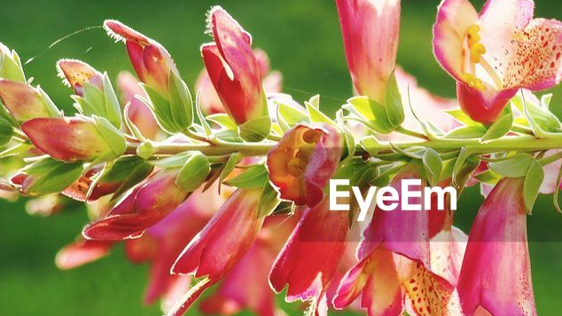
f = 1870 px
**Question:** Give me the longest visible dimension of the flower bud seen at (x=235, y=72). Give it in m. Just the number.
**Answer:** 0.03

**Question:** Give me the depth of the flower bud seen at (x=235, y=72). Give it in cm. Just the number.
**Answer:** 42

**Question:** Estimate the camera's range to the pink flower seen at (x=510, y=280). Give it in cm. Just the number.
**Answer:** 44

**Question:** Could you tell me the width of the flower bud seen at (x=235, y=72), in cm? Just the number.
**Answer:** 1

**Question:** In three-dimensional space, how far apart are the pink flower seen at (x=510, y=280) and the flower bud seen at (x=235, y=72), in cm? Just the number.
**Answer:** 8

